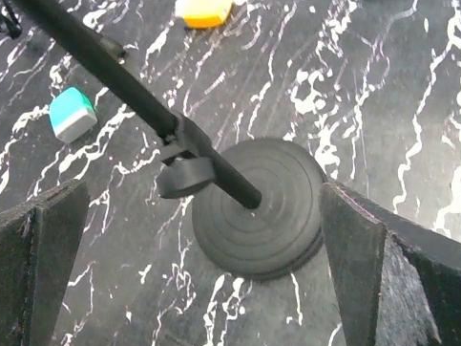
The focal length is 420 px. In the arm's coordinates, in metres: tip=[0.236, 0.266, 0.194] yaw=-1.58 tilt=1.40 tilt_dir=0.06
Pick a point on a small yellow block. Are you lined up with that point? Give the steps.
Small yellow block: at (203, 2)
Where the gripper would land if lowered straight down: (314, 277)
Offset right in the image ≈ -0.073 m
Offset up in the image ≈ 0.274 m
Image right, in the arm's axes = (cos(yaw), sin(yaw)) = (cos(-1.58), sin(-1.58)) = (-0.009, -1.000)
Image up, in the arm's axes = (-sin(yaw), cos(yaw)) = (1.000, -0.009)
Move = offset right × image right + offset up × image up = -0.073 × (-0.009, -1.000) + 0.274 × (1.000, -0.009) = (0.275, 0.071) m
Goal = tip + move = (0.236, 0.266) + (0.275, 0.071) = (0.511, 0.337) m
Length of the move = √(0.275² + 0.071²) = 0.284 m
Lined up (within 0.02 m)? 0.284 ≥ 0.02, so no
